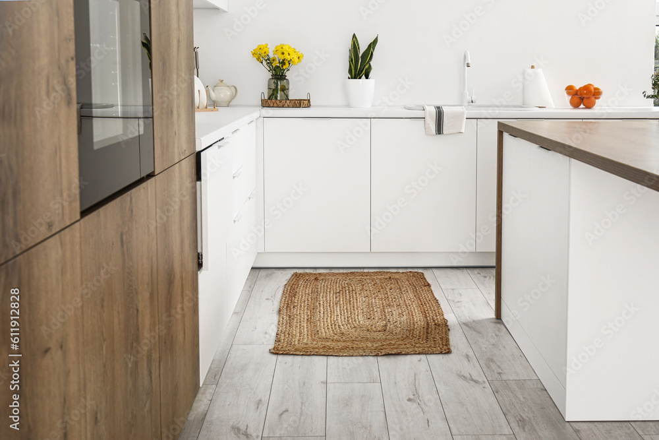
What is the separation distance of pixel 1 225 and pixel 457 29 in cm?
380

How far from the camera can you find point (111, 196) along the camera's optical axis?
47.8 inches

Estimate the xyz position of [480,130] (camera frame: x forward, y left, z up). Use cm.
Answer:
(366, -85, 50)

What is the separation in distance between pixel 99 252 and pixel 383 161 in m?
2.69

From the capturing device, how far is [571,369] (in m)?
2.00

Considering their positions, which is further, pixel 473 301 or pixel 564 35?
pixel 564 35

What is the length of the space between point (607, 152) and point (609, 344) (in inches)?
25.7

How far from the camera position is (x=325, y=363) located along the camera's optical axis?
248 cm

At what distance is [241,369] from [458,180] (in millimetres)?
1838

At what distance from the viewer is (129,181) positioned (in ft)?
4.29

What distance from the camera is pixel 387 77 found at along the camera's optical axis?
420 centimetres

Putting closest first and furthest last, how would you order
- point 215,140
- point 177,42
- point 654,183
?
point 654,183
point 177,42
point 215,140

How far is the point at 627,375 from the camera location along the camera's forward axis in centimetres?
202

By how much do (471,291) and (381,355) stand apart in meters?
1.00

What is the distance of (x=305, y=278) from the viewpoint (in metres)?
3.58

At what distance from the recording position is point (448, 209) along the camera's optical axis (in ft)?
12.2

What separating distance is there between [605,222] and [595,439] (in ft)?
2.09

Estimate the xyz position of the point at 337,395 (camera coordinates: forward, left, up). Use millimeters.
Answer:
(2213, -28, -596)

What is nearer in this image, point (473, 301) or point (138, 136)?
point (138, 136)

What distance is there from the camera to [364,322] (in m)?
2.90

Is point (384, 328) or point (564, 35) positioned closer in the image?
point (384, 328)

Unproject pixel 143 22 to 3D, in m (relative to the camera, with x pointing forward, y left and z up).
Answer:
(1.43, 0.41, 0.43)

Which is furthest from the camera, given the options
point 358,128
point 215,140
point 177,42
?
point 358,128
